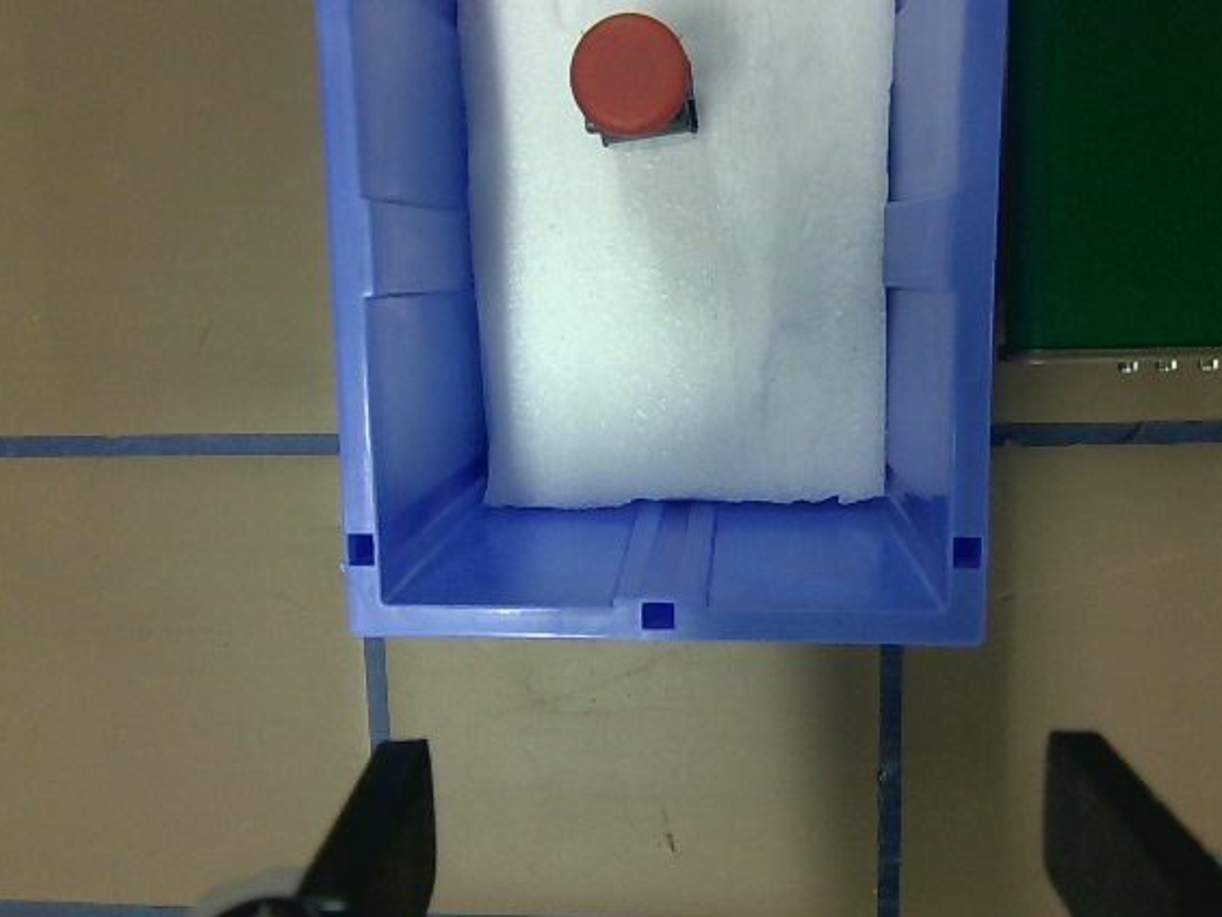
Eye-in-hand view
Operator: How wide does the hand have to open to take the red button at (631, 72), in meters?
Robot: 0.037 m
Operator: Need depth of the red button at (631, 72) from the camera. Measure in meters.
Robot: 0.321 m
